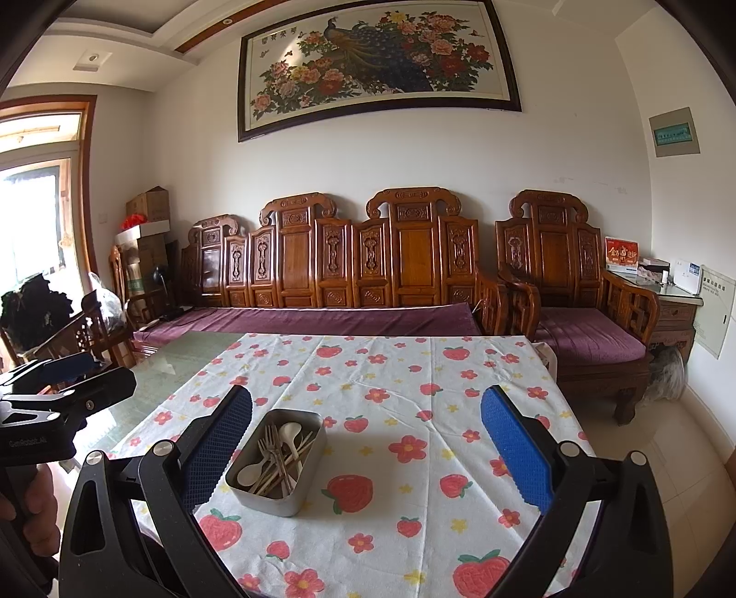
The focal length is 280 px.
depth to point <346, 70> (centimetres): 127
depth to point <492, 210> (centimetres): 141
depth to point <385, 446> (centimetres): 48
